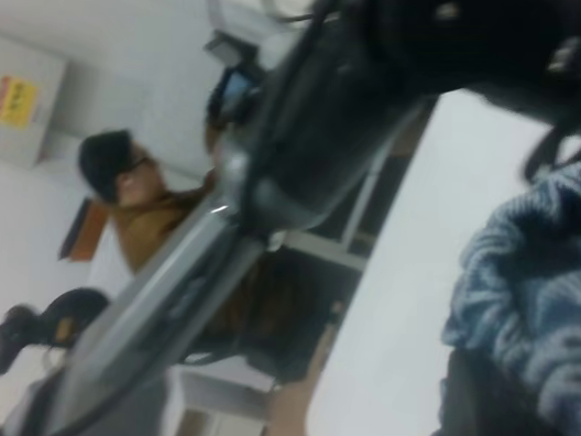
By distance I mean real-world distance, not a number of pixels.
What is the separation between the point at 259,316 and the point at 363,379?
1334mm

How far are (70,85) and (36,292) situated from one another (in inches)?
40.39

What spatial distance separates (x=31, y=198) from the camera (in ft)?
10.41

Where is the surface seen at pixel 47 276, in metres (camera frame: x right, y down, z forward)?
(-1.193, 0.290, 3.278)

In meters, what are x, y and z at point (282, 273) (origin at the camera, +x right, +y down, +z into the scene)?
(-0.025, 0.170, 2.046)

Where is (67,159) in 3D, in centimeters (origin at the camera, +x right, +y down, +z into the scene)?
(-105.9, -28.0, 316.5)

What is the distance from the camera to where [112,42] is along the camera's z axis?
3078 millimetres

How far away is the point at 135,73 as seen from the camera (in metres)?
3.14

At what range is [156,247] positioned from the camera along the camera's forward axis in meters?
2.02

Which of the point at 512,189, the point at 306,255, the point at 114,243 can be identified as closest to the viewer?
the point at 512,189

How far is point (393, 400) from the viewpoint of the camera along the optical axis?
66.9 centimetres

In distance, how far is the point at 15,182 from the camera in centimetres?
313.7

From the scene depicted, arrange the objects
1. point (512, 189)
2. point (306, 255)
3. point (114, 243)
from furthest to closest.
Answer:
1. point (114, 243)
2. point (306, 255)
3. point (512, 189)

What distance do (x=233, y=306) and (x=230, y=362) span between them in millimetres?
1233

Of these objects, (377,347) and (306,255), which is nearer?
(377,347)

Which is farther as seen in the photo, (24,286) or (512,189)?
(24,286)

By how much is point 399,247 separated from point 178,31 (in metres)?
2.59

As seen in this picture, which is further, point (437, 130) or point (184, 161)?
point (184, 161)

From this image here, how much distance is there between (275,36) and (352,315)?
7.001 ft

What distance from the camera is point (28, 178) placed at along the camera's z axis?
10.317 ft

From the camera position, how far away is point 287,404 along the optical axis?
3.30m

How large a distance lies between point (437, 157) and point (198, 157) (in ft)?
8.56

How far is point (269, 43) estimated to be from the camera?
2.85 meters
